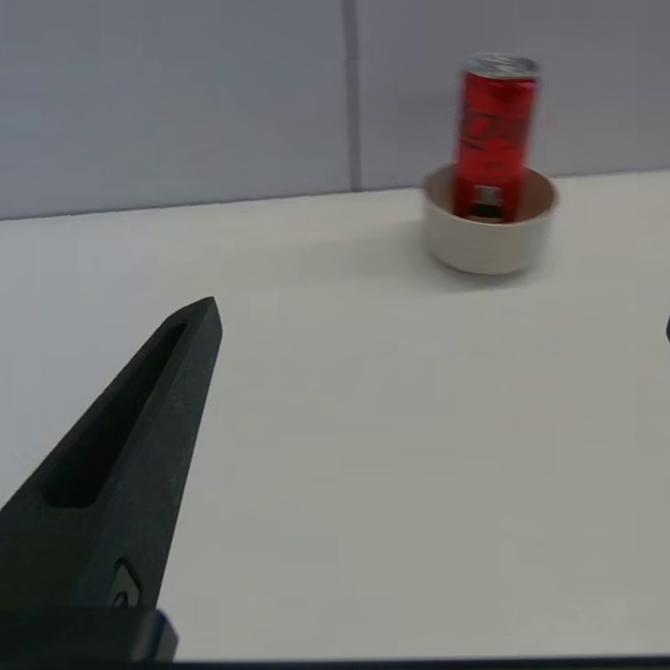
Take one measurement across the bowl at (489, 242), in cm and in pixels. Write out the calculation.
Real span ≈ 10.0 cm
Edges: (423, 217), (551, 225)
Apparent span = √((551 - 423)² + (225 - 217)²) = 128 px
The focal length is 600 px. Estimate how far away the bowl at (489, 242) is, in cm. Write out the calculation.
Depth = focal length · real span / apparent span = 600 · 10.0 / 128 = 46.9 cm
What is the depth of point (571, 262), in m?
0.514
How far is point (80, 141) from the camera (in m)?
0.534
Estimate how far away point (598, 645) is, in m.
0.289
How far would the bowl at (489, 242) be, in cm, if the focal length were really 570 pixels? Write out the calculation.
Depth = focal length · real span / apparent span = 570 · 10.0 / 128 = 44.5 cm
